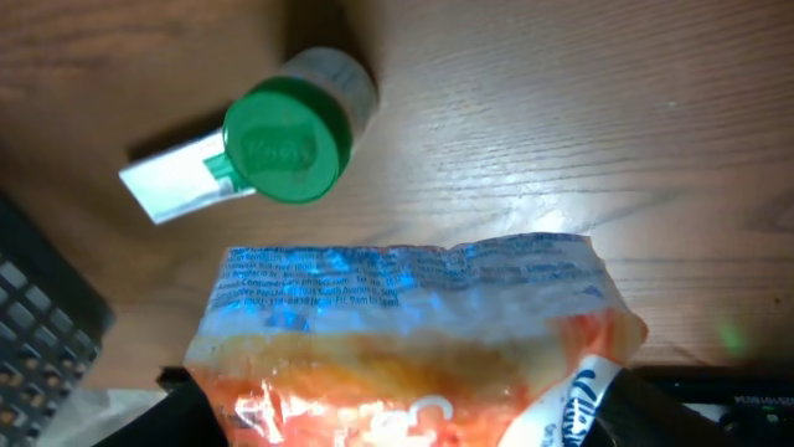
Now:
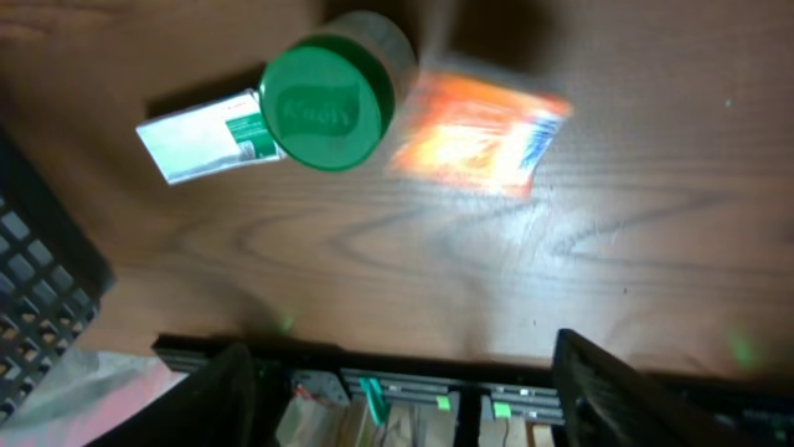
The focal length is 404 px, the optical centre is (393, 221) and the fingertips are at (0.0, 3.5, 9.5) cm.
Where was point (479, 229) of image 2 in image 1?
[457, 240]
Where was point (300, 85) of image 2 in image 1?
[259, 126]
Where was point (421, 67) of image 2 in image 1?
[381, 93]
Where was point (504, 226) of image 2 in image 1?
[480, 236]
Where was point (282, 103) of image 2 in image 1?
[245, 144]
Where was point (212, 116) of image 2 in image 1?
[189, 156]
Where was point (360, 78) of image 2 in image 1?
[313, 116]
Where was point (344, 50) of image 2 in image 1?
[296, 91]
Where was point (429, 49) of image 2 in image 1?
[387, 75]
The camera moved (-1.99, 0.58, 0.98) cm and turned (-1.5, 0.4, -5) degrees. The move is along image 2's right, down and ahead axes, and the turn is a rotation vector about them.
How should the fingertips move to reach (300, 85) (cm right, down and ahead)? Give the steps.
In image 1: (259, 126)
Lens distortion: small
Without the rotation = (259, 126) rotated by (1.5, -0.4, 5) degrees = (264, 103)
Disparity in x = 264 - 300 = -36 px
Pixels from centre = 264 - 393 = -129 px
Depth = (focal length * move right - pixels from centre * move ahead) / disparity = (404 * (-1.99) - (-129) * 0.98) / (-36) = (-803.96 - (-126.42)) / (-36) = -677.54 / (-36) = 18.8 cm
Right of the camera = (x - centre x) * depth / focal length = (300 - 393) * 18.8 / 404 = -4.3 cm
Down from the camera = (y - centre y) * depth / focal length = (85 - 221) * 18.8 / 404 = -6.3 cm
Offset = (right, down, depth) - fingertips = (-4.3, -6.3, 18.8) - (0.0, 3.5, 9.5) = (-4.3, -9.8, 9.3) cm
Between the fingers? no
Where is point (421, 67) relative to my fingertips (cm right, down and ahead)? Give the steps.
In image 1: (381, 93)
Lens distortion: small
Without the rotation = (381, 93) rotated by (1.5, -0.4, 5) degrees = (390, 81)
Disparity in x = 390 - 421 = -31 px
Pixels from centre = 390 - 393 = -3 px
Depth = (focal length * move right - pixels from centre * move ahead) / disparity = (404 * (-1.99) - (-3) * 0.98) / (-31) = (-803.96 - (-2.94)) / (-31) = -801.02 / (-31) = 25.8 cm
Right of the camera = (x - centre x) * depth / focal length = (421 - 393) * 25.8 / 404 = 1.8 cm
Down from the camera = (y - centre y) * depth / focal length = (67 - 221) * 25.8 / 404 = -9.8 cm
Offset = (right, down, depth) - fingertips = (1.8, -9.8, 25.8) - (0.0, 3.5, 9.5) = (1.8, -13.3, 16.3) cm
Between the fingers? no
